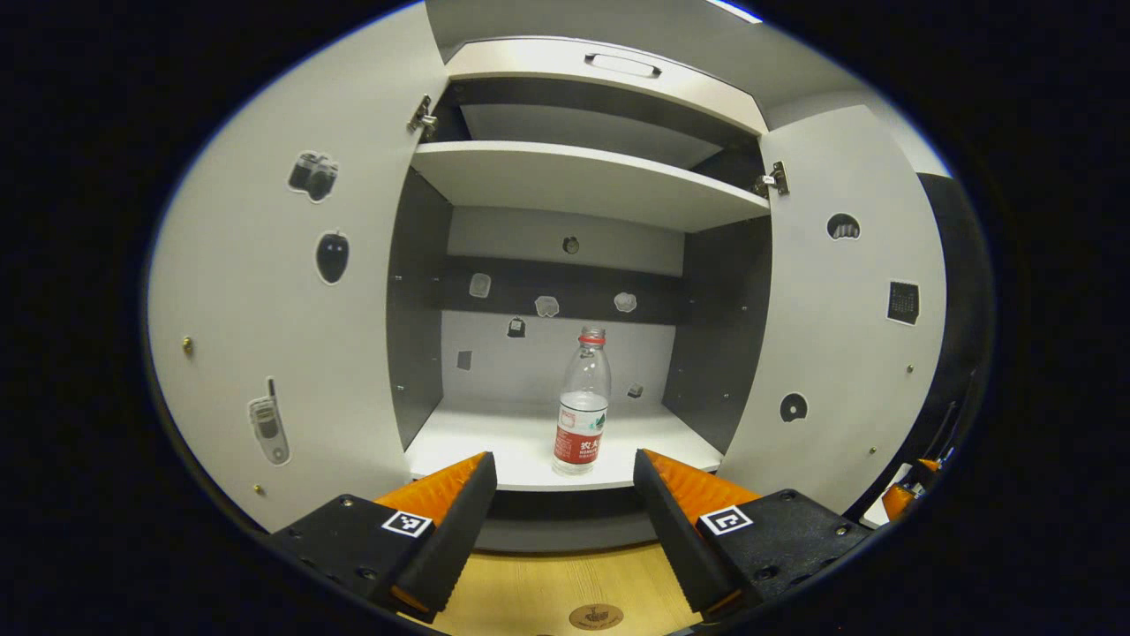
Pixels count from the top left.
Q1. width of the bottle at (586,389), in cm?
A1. 5.7 cm.

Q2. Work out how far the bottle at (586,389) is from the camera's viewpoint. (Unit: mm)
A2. 314 mm.

